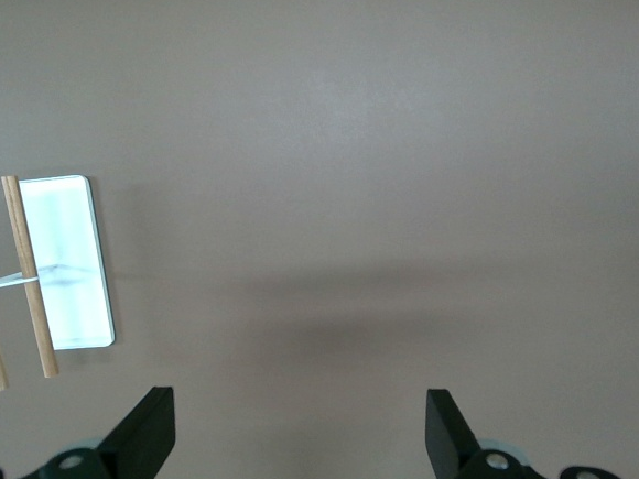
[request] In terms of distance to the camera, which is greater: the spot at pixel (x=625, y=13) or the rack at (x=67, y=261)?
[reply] The rack at (x=67, y=261)
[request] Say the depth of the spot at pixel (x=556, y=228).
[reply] 0.538 m
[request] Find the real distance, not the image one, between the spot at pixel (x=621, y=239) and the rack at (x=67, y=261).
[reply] 0.736 m
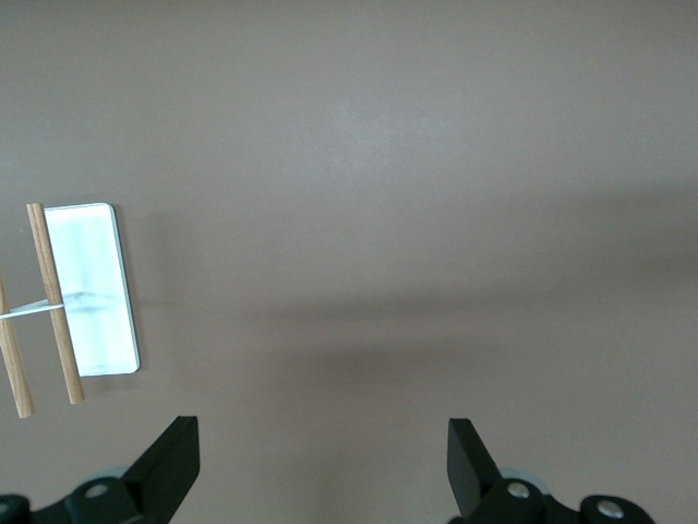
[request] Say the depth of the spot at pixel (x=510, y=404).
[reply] 0.578 m
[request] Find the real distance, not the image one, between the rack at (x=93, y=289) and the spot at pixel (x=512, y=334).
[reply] 0.576 m
